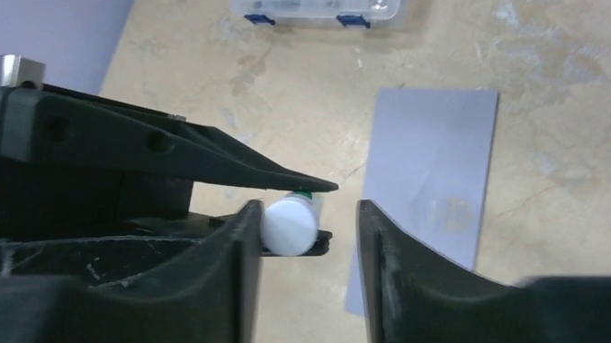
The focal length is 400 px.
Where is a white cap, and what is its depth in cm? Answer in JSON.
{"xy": [290, 224], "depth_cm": 13.9}
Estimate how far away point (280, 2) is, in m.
0.412
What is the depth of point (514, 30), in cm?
33.2
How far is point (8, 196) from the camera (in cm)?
12.2
